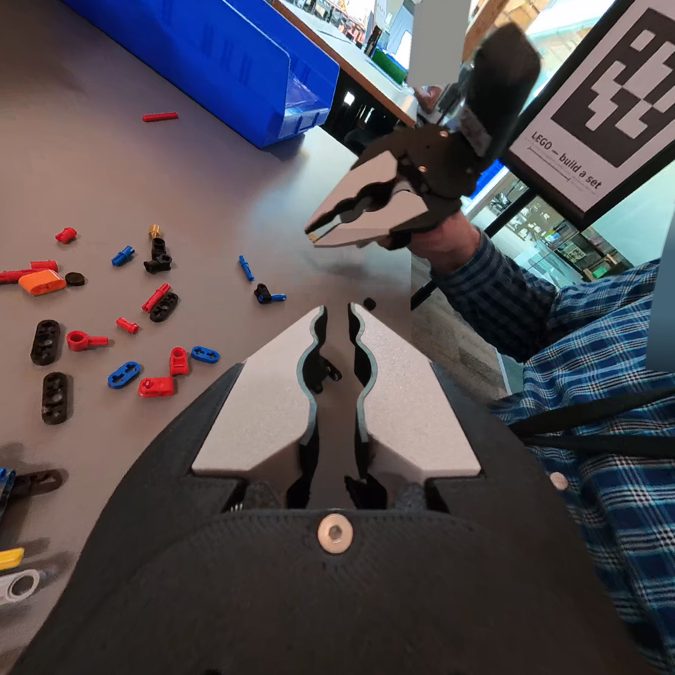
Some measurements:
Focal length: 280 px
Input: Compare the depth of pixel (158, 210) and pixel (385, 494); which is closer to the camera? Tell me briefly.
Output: Pixel (385, 494) is the nearer one.
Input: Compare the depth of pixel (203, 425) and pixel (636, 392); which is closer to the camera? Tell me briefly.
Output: Pixel (203, 425) is the nearer one.
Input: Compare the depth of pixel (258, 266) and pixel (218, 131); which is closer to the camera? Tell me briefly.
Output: Pixel (258, 266) is the nearer one.
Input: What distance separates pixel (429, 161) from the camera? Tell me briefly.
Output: 24.7 cm or so.
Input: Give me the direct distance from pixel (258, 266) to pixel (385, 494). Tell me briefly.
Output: Best guess: 20.1 cm.
